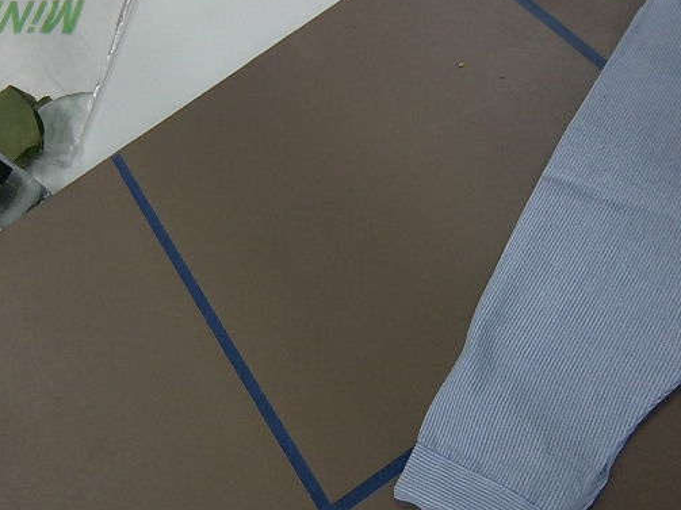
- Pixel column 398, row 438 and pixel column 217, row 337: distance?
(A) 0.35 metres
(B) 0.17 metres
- B
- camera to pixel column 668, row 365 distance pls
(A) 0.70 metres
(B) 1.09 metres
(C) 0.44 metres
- C
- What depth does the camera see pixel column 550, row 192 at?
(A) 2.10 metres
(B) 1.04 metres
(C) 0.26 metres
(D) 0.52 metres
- D
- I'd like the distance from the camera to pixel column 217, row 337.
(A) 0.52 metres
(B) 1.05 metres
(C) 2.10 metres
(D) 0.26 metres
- A
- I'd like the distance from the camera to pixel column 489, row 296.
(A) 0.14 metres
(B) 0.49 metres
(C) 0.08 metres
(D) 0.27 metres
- B
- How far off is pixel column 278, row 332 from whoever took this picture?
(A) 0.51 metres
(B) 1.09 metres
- A
